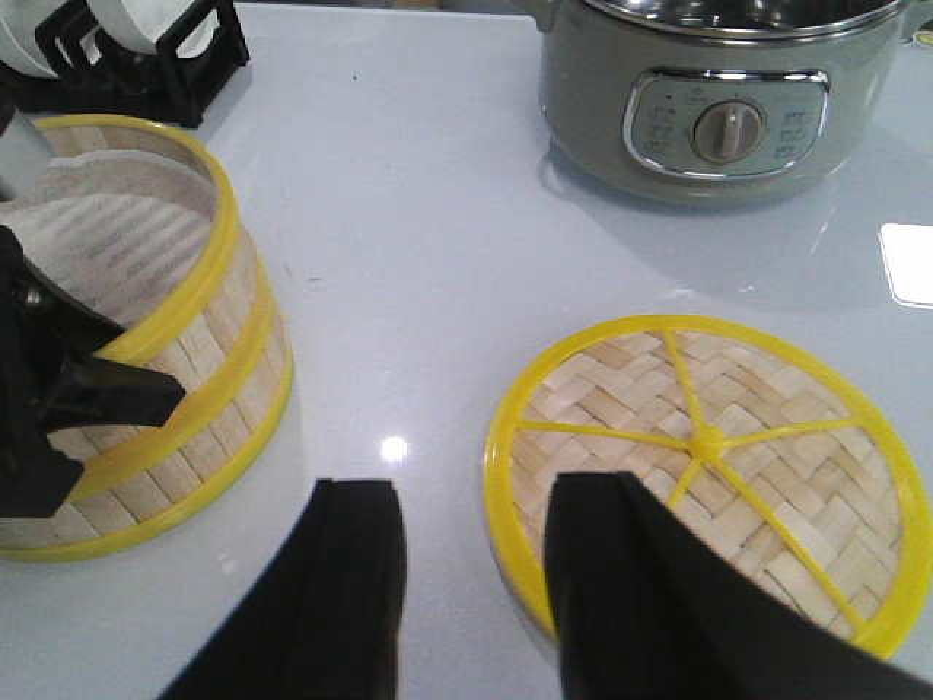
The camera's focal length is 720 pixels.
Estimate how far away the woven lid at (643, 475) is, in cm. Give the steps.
Physical size ≈ 21.5 cm
Endpoints: (487, 464), (922, 495)
Size in the image = sqrt((922 - 487)^2 + (495 - 464)^2) = 436 px
Distance = focal length * physical size / size in the image = 720 * 21.5 / 436 = 35.5 cm
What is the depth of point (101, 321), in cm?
30.4
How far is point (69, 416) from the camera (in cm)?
26.3
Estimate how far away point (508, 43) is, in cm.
70.2
